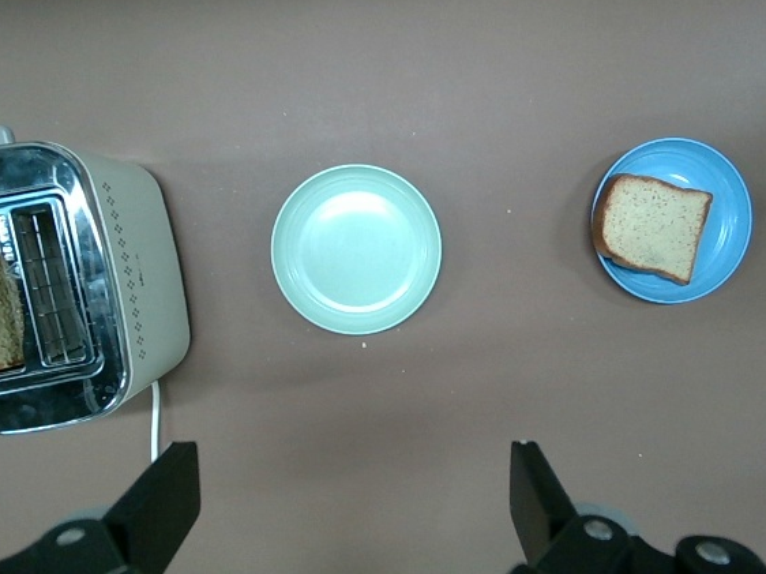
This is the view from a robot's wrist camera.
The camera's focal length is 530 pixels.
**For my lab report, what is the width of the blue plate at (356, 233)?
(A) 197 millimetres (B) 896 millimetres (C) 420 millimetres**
A

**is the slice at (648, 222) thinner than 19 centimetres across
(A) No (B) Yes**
B

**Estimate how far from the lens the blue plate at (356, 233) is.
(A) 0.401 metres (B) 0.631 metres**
B

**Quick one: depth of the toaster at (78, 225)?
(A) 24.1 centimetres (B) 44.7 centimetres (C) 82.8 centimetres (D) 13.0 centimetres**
B

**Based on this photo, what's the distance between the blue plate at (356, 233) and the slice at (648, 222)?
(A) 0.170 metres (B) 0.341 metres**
B

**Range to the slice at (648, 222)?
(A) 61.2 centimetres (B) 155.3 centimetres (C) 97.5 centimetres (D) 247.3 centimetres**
A

